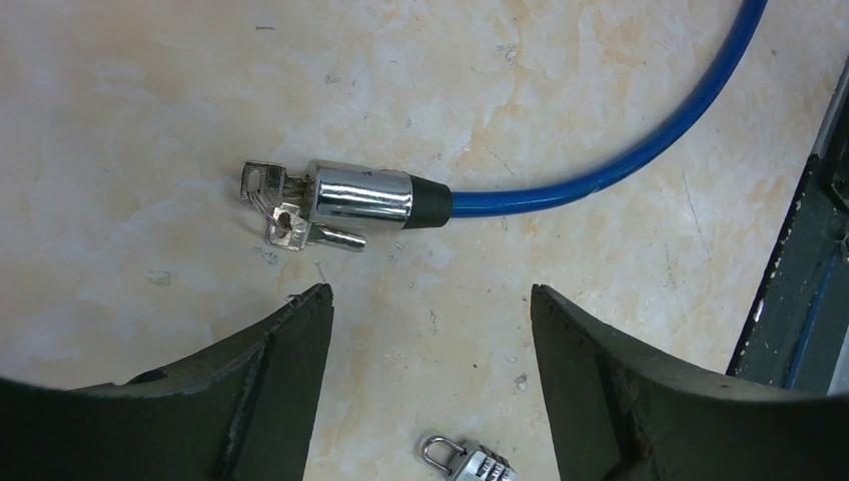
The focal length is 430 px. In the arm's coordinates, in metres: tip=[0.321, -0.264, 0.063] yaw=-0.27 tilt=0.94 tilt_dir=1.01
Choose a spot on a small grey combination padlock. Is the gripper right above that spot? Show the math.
Small grey combination padlock: pixel (476, 461)
Going straight down, the gripper lands at: (390, 284)
Gap right in the image ≈ 0.041 m
Gap up in the image ≈ -0.085 m
Image right, in the arm's axes = (cos(yaw), sin(yaw)) = (cos(-0.27), sin(-0.27)) = (0.964, -0.267)
Image up, in the arm's axes = (-sin(yaw), cos(yaw)) = (0.267, 0.964)
Move = gap right · image right + gap up · image up = 0.041 · (0.964, -0.267) + (-0.085) · (0.267, 0.964) = (0.017, -0.093) m
Target = tip + move = (0.321, -0.264) + (0.017, -0.093) = (0.338, -0.357) m
Length of the move = √(0.017² + (-0.093)²) = 0.095 m
Lined up (within 0.02 m)? 0.095 ≥ 0.02, so no
